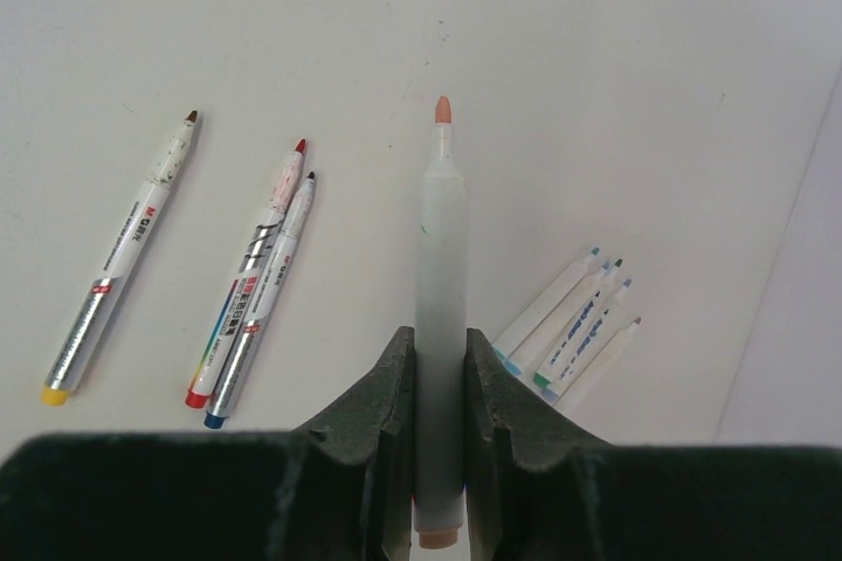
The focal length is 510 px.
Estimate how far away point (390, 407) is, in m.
0.088
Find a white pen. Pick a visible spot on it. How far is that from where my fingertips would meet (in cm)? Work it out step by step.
Where the fingertips would meet: pixel (441, 337), depth ≈ 14.9 cm
White pen: pixel (440, 234), depth ≈ 11.6 cm
Forward = object depth - fingertip depth = 11.6 - 14.9 = -3.3 cm
Right of the fingertips ≈ 0.0 cm
Down from the fingertips ≈ -2.7 cm
Total distance = sqrt(forward^2 + right^2 + down^2) = sqrt((-3.3)^2 + 0.0^2 + (-2.7)^2) = 4.3 cm
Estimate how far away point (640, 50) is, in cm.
33.7
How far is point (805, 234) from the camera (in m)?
0.497
